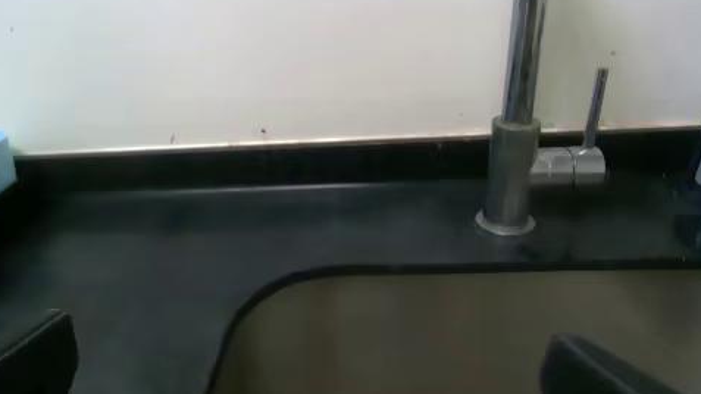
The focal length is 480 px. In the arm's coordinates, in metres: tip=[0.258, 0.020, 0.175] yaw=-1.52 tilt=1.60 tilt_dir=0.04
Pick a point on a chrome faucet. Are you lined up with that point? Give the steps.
Chrome faucet: pixel (523, 71)
Where the gripper would land, going straight down: below the image
Gap right in the image ≈ 0.159 m
Gap up in the image ≈ 0.300 m
Image right, in the arm's axes = (cos(yaw), sin(yaw)) = (cos(-1.52), sin(-1.52)) = (0.051, -0.999)
Image up, in the arm's axes = (-sin(yaw), cos(yaw)) = (0.999, 0.051)
Move = gap right × image right + gap up × image up = 0.159 × (0.051, -0.999) + 0.300 × (0.999, 0.051) = (0.308, -0.144) m
Target = tip + move = (0.258, 0.020) + (0.308, -0.144) = (0.566, -0.124) m
Length of the move = √(0.308² + (-0.144)²) = 0.340 m
Lined up (within 0.02 m)? 0.340 ≥ 0.02, so no
